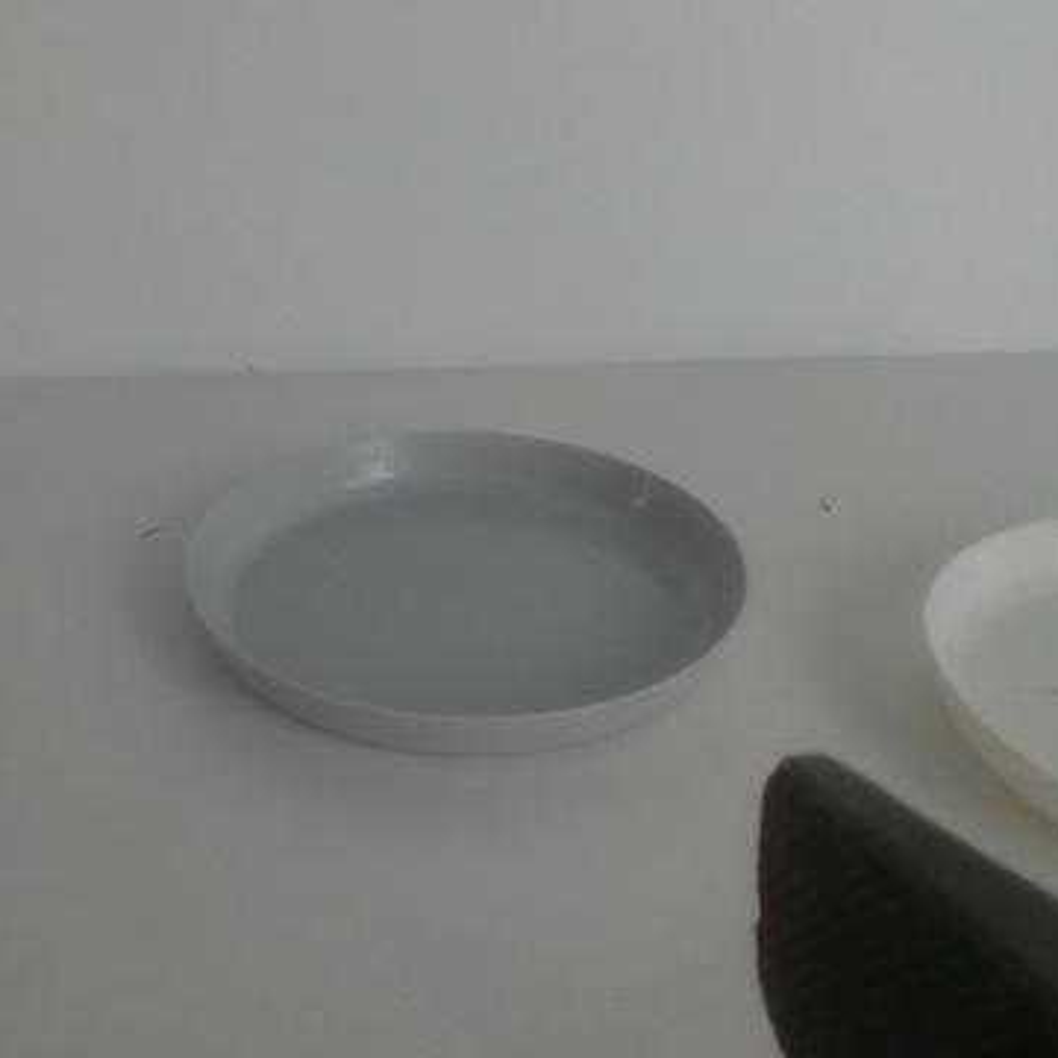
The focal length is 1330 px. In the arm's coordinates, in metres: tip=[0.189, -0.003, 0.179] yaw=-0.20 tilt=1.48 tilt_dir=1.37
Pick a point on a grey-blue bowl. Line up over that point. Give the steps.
Grey-blue bowl: pixel (462, 589)
Where the gripper would land: below the image
Offset right in the image ≈ 0.046 m
Offset up in the image ≈ 0.317 m
Image right, in the arm's axes = (cos(yaw), sin(yaw)) = (cos(-0.20), sin(-0.20)) = (0.980, -0.199)
Image up, in the arm's axes = (-sin(yaw), cos(yaw)) = (0.199, 0.980)
Move = offset right × image right + offset up × image up = 0.046 × (0.980, -0.199) + 0.317 × (0.199, 0.980) = (0.108, 0.302) m
Goal = tip + move = (0.189, -0.003) + (0.108, 0.302) = (0.297, 0.299) m
Length of the move = √(0.108² + 0.302²) = 0.321 m
Lined up before the move (within 0.02 m)? 0.321 ≥ 0.02, so no
